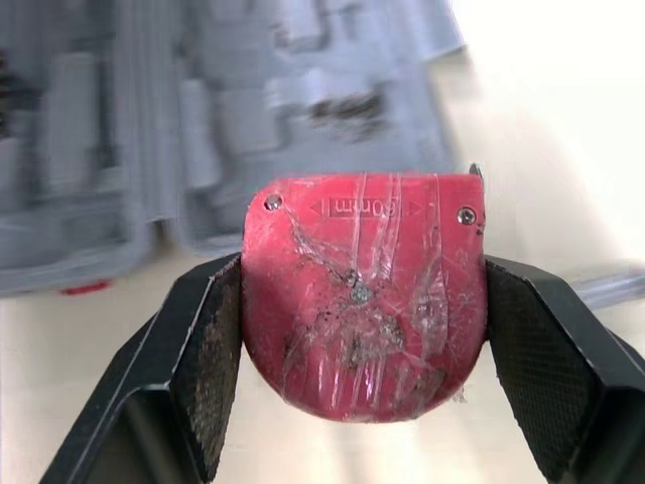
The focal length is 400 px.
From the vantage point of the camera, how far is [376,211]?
0.090 metres

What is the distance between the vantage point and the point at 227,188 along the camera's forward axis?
160mm

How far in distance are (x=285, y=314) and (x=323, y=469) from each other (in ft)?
0.257

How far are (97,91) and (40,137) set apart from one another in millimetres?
30

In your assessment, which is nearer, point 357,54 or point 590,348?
point 590,348

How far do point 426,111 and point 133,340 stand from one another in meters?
0.157

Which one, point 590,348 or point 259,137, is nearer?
point 590,348

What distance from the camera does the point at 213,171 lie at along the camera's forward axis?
0.160 m

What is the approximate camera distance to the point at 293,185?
0.314 feet

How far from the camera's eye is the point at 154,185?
0.501 feet

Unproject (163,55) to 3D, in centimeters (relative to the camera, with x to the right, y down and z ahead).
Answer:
(-6.8, -8.1, 17.4)

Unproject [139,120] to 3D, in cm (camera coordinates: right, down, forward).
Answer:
(-7.5, -4.9, 16.4)

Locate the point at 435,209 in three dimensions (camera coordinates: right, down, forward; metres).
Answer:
(0.027, -0.007, 0.092)

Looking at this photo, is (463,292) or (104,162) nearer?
(463,292)

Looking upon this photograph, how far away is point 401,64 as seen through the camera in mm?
182

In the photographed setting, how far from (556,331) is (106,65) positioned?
0.647 ft

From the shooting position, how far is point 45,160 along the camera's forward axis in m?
0.160

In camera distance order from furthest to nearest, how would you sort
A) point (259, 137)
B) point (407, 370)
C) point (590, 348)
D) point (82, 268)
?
point (259, 137) → point (82, 268) → point (407, 370) → point (590, 348)

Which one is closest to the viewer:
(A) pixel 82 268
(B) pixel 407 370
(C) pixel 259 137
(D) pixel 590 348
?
(D) pixel 590 348

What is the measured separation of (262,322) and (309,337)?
0.45 inches

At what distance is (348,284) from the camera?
85 mm

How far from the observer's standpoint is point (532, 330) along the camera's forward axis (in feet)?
0.233

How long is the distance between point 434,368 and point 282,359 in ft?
0.104
